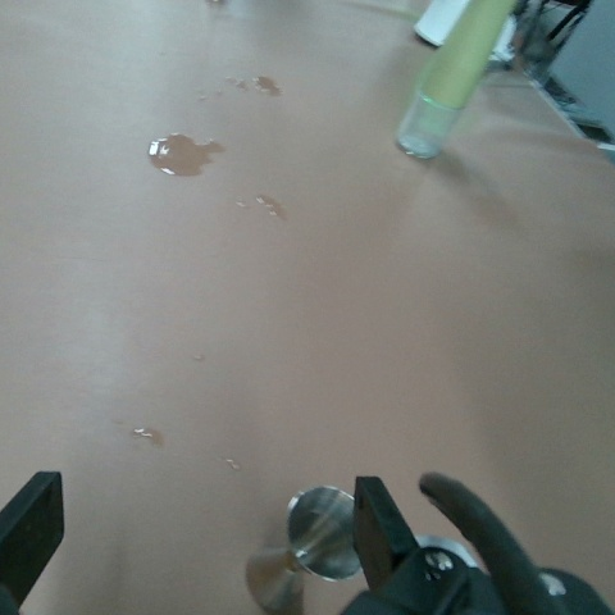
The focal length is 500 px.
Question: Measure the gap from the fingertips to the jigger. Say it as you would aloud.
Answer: thirteen centimetres

